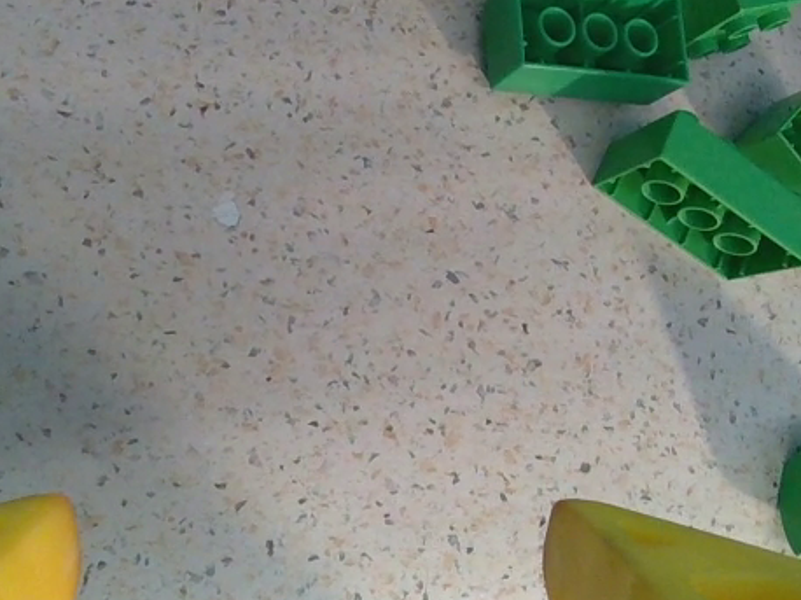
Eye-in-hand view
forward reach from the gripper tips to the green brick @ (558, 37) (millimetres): 164
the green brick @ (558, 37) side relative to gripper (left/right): right
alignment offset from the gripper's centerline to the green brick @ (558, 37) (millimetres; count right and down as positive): [78, -45]
